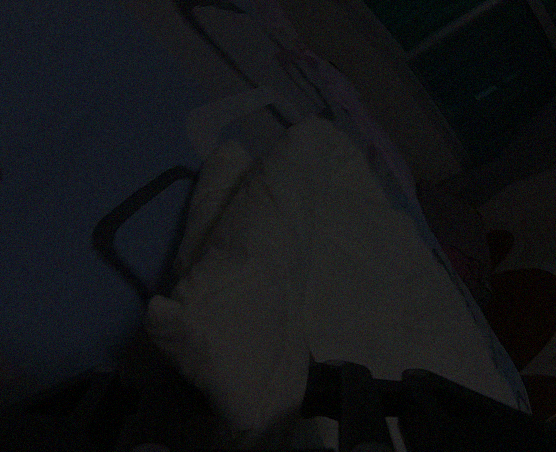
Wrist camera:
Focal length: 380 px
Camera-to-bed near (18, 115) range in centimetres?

14.7 cm

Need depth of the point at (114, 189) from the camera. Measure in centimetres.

17.9 cm

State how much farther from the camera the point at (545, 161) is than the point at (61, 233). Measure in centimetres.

156.3 cm

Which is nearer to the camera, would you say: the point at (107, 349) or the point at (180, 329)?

The point at (180, 329)

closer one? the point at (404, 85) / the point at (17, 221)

The point at (17, 221)

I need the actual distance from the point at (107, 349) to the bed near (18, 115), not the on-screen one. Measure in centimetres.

12.1 cm

